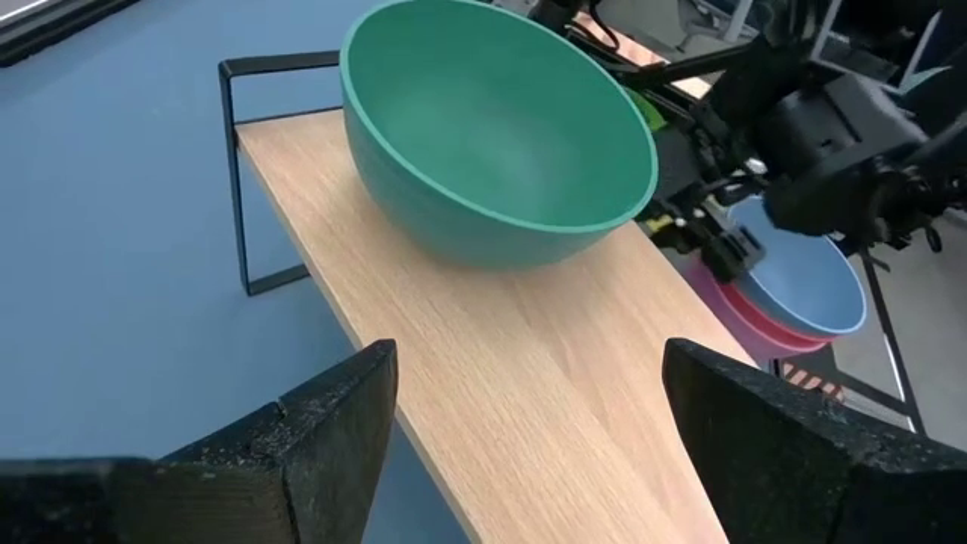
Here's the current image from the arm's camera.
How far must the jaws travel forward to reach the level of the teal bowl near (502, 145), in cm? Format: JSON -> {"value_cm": 20.2}
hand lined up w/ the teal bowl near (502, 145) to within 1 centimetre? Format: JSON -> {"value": false}
